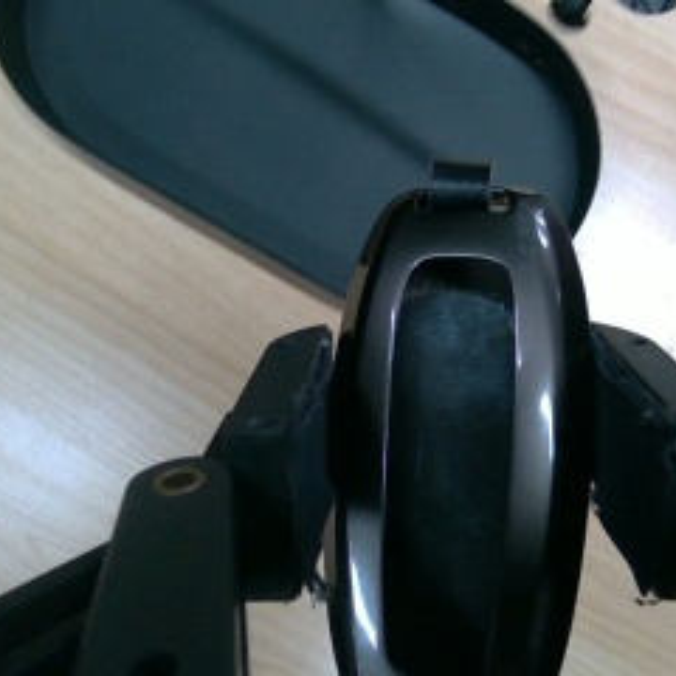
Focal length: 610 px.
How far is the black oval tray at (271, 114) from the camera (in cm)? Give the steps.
Physical span ≈ 25.7 cm
Edges: (80, 149), (598, 149)
Apparent span = 598 − 80 = 518 px
Depth = focal length × physical span ÷ apparent span = 610 × 25.7 ÷ 518 = 30.3 cm
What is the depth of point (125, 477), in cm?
31.5
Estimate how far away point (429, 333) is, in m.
0.09
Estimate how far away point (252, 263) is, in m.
0.31
